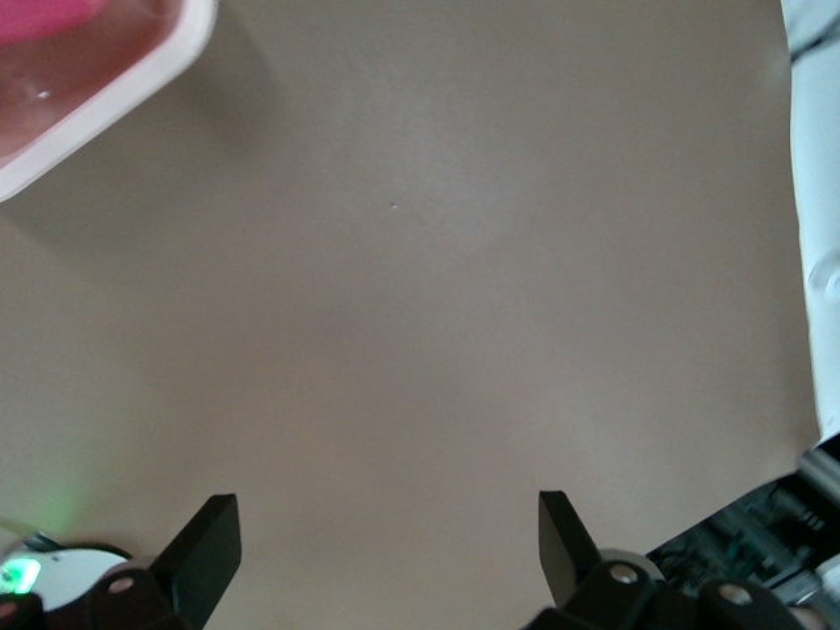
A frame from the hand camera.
how far left right up down to get on the box at column 92, row 67

left 24.0 cm and up 22.4 cm

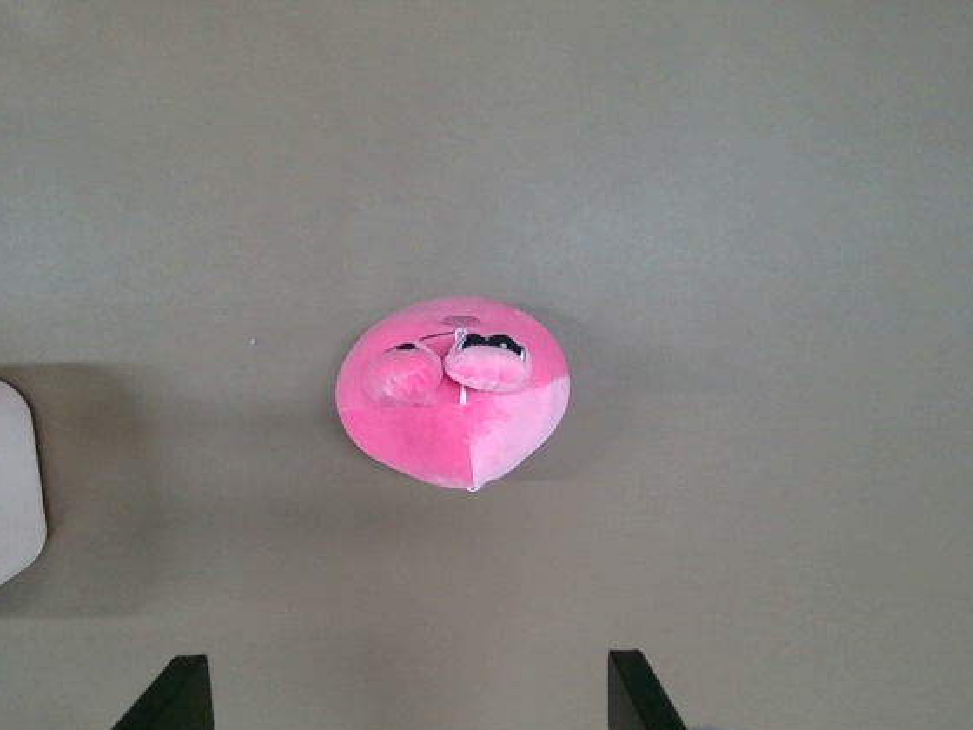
how far left right up down to get on the toy

right 1.4 cm and up 3.6 cm

